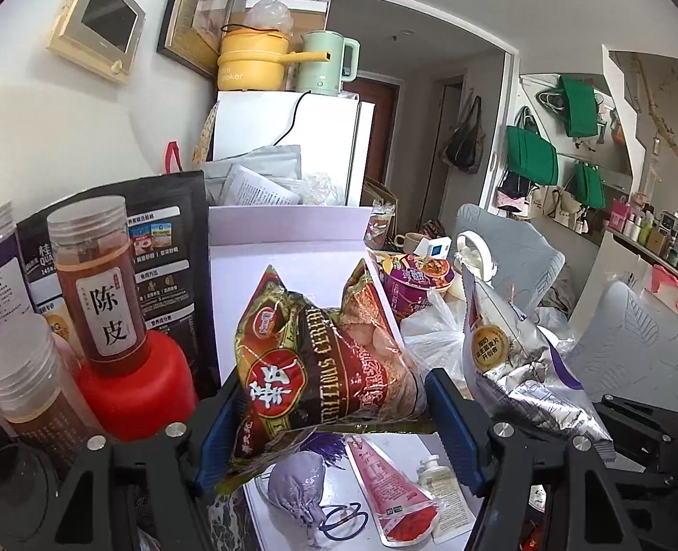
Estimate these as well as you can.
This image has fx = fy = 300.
The camera sees the small cream bottle @ (x=439, y=479) at a depth of 24.4 cm.
The camera sees the open lilac box @ (x=290, y=251) at a depth of 38.8 cm.
The camera sees the red squeeze pouch @ (x=393, y=488) at a depth of 23.7 cm.
The camera sees the red cereal bag @ (x=324, y=366) at a depth of 8.2 cm.
The camera sees the lilac drawstring pouch @ (x=297, y=484) at a depth of 20.3 cm.
